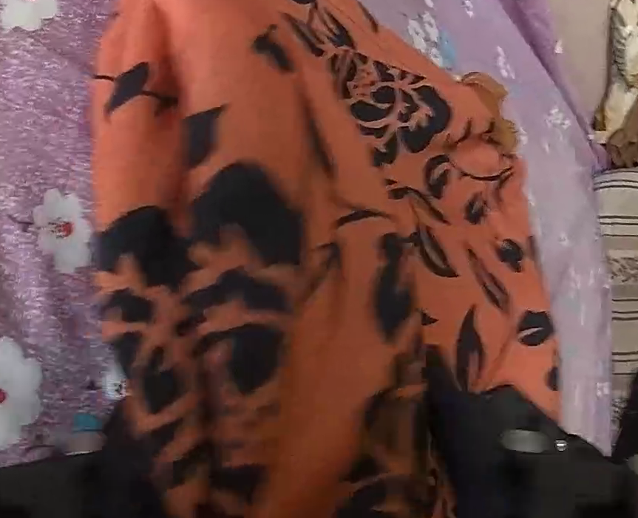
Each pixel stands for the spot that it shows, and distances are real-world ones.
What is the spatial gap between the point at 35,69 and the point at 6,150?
2.6 cm

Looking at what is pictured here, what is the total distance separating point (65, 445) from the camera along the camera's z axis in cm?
9.1

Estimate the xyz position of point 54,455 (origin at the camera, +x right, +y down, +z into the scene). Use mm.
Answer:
(-63, 49, 88)

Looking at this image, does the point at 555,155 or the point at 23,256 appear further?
the point at 555,155

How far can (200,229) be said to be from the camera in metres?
0.089

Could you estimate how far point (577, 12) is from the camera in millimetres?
508

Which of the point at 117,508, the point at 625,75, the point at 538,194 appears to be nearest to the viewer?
the point at 117,508

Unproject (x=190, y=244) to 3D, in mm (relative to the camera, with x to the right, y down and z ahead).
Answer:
(-26, -3, 89)

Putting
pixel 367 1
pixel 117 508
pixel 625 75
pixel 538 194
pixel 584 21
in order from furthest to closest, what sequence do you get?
1. pixel 625 75
2. pixel 584 21
3. pixel 538 194
4. pixel 367 1
5. pixel 117 508

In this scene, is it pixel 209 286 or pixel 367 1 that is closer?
pixel 209 286

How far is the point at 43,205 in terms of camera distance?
97 millimetres

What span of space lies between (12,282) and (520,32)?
0.607 m

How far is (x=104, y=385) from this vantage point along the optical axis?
0.102m

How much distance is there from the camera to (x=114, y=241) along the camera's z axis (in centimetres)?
8.7

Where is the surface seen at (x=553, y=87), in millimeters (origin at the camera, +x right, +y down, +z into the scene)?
(359, -255, 585)

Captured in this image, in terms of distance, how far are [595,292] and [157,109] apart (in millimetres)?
707

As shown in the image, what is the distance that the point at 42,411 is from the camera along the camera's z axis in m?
0.089

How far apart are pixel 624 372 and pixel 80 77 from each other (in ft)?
2.931

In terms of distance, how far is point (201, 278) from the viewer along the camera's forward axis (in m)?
0.089

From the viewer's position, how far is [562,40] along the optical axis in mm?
535

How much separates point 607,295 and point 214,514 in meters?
0.810

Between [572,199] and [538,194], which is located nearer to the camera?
[538,194]
